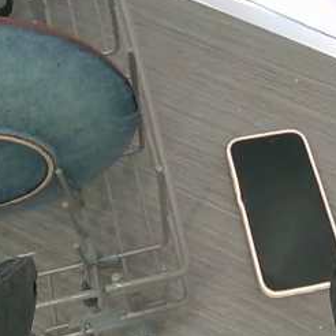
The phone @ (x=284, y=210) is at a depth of 47 cm.
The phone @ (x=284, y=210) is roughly 8 cm across.
